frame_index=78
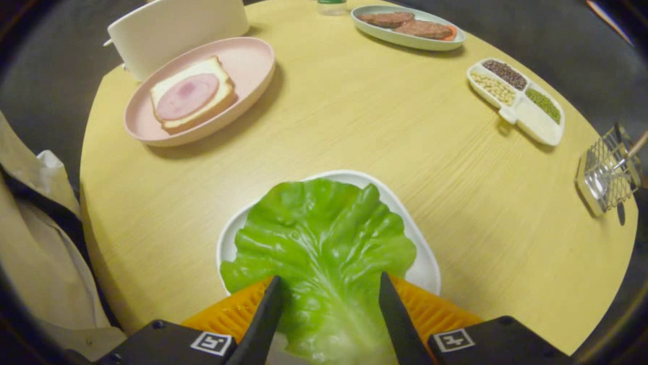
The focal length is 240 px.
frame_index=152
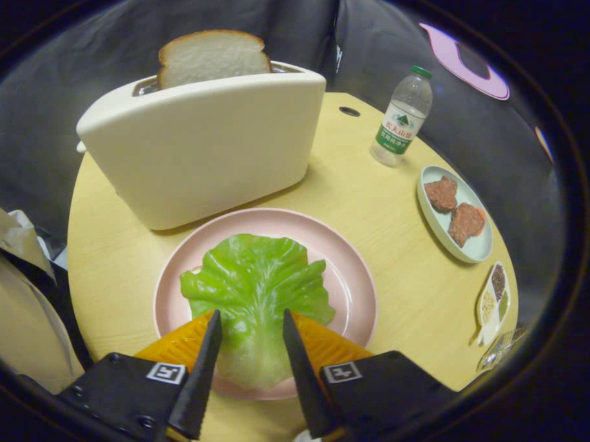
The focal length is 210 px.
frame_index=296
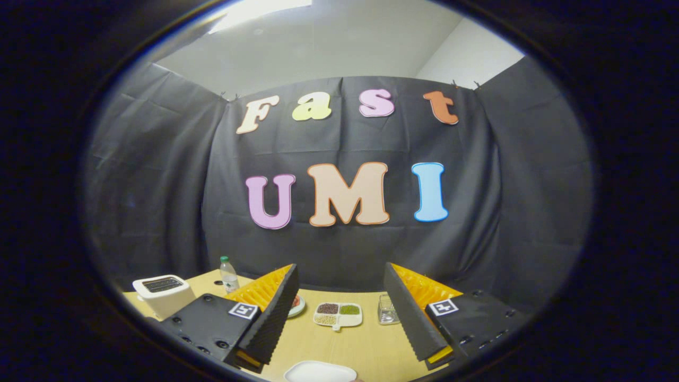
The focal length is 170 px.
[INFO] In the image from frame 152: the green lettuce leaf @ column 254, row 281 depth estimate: 0.158 meters
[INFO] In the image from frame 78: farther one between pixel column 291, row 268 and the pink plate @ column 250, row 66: the pink plate @ column 250, row 66
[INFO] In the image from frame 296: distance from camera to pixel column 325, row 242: 0.711 meters
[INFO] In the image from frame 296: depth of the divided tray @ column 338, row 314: 0.445 meters
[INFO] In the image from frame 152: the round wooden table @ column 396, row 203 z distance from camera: 0.292 meters
